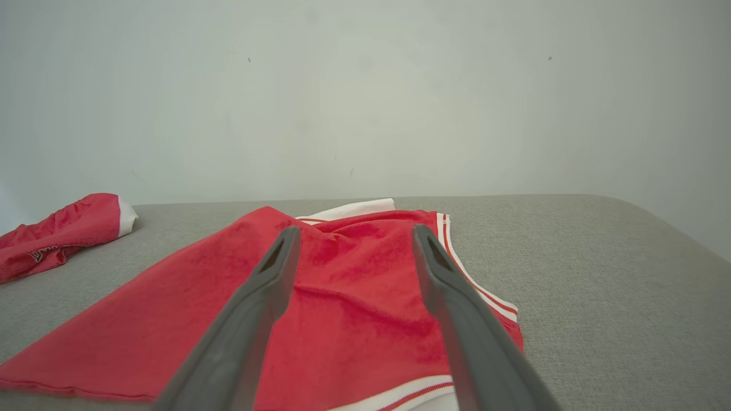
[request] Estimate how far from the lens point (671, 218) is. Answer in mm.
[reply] Somewhere near 569 mm.
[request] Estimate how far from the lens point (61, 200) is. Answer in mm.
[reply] Somewhere near 803 mm.
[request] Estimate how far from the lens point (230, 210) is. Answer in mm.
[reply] Somewhere near 475 mm.
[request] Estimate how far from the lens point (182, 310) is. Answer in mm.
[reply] Somewhere near 252 mm.
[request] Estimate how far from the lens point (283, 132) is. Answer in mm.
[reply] Somewhere near 619 mm.
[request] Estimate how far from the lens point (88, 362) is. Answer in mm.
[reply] Somewhere near 221 mm.
